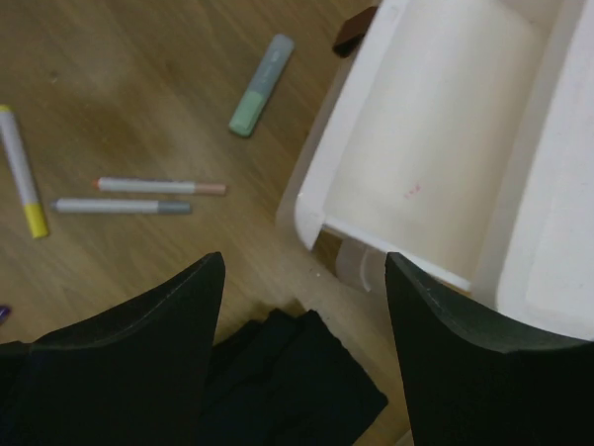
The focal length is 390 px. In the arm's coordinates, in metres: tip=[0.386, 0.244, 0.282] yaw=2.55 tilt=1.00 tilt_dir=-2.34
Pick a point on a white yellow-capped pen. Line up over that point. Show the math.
White yellow-capped pen: at (12, 139)
Where the gripper would land: (243, 255)
Error right in the image ≈ -0.209 m
Error up in the image ≈ 0.107 m
Image right, in the arm's axes = (cos(yaw), sin(yaw)) = (cos(2.55), sin(2.55)) = (-0.830, 0.558)
Image up, in the arm's axes = (-sin(yaw), cos(yaw)) = (-0.558, -0.830)
Move = error right × image right + error up × image up = -0.209 × (-0.830, 0.558) + 0.107 × (-0.558, -0.830) = (0.114, -0.205) m
New position = tip + move = (0.386, 0.244) + (0.114, -0.205) = (0.500, 0.039) m
Length of the move = √(0.114² + (-0.205)²) = 0.235 m
Lined up before the move (within 0.02 m)? 0.235 ≥ 0.02, so no
